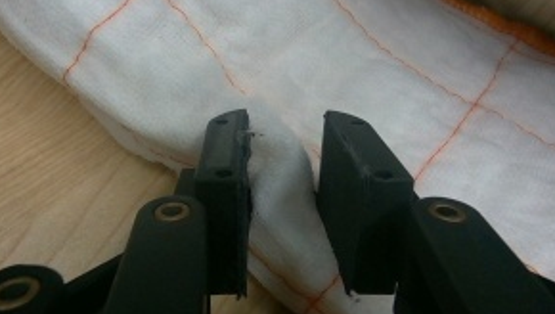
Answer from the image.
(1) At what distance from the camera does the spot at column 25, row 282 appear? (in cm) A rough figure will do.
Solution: Around 6cm.
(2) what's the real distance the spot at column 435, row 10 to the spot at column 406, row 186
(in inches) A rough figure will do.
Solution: Around 5in.
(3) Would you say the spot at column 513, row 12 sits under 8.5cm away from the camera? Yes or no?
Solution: No.
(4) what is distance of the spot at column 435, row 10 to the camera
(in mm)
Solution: Around 161mm.
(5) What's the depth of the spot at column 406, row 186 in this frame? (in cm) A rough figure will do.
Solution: Around 7cm.
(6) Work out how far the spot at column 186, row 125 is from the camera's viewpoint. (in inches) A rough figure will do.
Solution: Around 4in.
